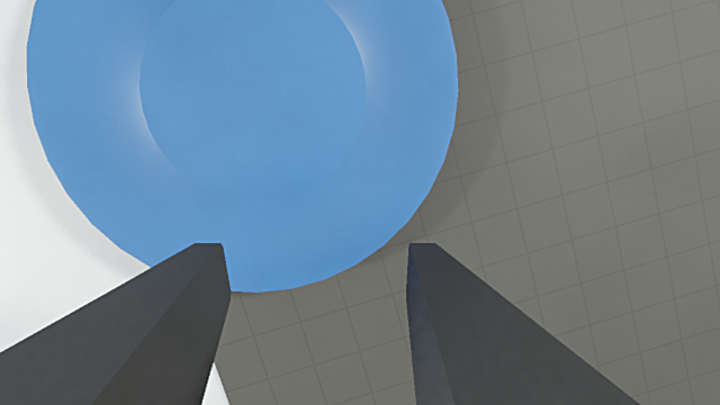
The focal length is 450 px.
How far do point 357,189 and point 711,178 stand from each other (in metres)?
0.163

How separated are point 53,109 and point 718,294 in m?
0.296

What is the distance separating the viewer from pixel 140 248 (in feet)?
0.567

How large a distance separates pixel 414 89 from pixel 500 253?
0.083m

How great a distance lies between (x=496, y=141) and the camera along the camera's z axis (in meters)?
0.194

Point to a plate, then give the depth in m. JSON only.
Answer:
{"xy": [245, 125], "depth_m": 0.180}

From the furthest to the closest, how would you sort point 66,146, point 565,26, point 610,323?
point 610,323
point 565,26
point 66,146

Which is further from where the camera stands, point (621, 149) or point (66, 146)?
point (621, 149)

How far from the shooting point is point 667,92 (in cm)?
19.7

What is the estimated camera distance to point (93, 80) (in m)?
0.167

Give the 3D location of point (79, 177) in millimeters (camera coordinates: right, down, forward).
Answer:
(-105, -9, 168)

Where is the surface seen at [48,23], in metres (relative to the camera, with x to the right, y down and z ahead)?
(-0.111, -0.064, 0.160)

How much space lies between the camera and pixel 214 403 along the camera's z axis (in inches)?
7.94

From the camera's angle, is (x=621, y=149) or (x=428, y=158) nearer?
(x=428, y=158)

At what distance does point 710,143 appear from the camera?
20.2 cm

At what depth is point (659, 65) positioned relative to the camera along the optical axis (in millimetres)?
195

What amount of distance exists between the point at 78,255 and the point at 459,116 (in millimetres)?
171

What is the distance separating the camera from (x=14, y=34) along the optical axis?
17.4 centimetres
